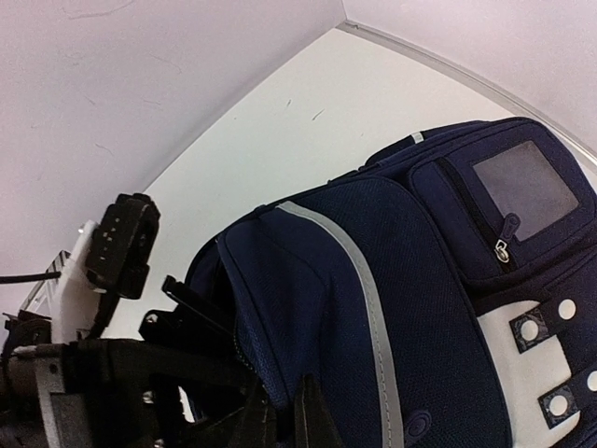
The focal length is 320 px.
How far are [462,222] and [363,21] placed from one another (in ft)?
1.750

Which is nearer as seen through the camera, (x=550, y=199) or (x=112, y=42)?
(x=550, y=199)

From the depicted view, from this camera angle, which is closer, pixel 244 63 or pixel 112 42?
pixel 112 42

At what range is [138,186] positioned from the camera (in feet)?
1.792

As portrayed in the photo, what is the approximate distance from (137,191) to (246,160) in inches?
9.15

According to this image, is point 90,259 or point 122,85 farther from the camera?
point 122,85

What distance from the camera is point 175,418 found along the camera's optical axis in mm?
118

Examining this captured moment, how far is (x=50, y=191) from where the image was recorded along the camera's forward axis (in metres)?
0.433

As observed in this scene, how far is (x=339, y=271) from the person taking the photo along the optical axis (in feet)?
0.509

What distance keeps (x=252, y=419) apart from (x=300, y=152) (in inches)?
16.25

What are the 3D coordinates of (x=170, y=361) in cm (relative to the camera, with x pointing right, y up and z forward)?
(-5.0, -5.6, 11.8)

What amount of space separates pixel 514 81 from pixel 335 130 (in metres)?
0.291

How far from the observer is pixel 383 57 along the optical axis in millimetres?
479

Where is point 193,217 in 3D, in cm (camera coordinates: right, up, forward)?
(-14.8, 1.1, 47.0)

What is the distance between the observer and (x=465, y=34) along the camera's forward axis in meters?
0.383

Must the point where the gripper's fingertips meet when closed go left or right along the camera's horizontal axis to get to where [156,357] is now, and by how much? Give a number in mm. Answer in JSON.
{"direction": "left", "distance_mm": 58}

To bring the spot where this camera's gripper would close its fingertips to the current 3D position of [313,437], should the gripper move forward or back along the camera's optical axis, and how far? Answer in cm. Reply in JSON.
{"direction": "back", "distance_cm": 3.4}

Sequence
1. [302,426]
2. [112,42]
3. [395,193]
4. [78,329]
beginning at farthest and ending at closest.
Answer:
[112,42] → [395,193] → [78,329] → [302,426]

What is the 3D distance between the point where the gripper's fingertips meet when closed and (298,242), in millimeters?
76

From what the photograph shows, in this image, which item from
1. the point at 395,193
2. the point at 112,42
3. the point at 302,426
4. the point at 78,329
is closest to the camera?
the point at 302,426

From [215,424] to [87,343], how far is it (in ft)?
0.219

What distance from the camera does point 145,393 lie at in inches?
4.30

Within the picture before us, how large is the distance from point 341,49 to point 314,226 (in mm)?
486

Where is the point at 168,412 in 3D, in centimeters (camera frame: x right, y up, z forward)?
(-5.3, -8.1, 11.6)

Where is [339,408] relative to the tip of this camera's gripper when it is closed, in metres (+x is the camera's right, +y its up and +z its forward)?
(0.020, -0.036, 0.041)

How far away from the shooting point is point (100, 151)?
17.92 inches

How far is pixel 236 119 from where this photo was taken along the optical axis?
1.738 feet
